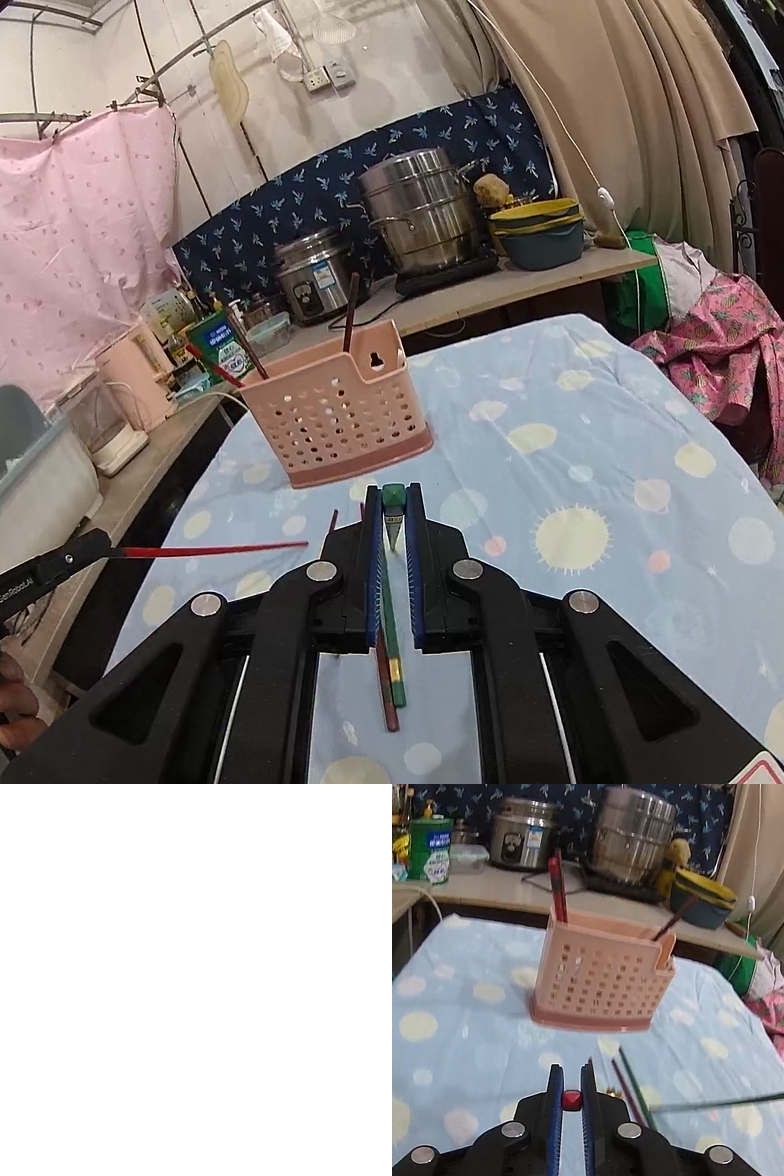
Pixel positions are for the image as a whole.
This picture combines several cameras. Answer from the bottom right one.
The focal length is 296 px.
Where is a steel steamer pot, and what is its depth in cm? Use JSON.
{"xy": [633, 833], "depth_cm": 80.3}
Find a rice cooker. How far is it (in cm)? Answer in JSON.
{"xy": [523, 835], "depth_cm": 86.0}
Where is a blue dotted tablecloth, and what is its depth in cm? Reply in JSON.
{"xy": [456, 1049], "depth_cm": 33.0}
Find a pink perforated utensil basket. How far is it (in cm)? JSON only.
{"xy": [600, 977], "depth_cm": 36.6}
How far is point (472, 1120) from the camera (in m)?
0.265
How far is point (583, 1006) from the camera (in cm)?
39.1
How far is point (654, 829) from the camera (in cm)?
80.2
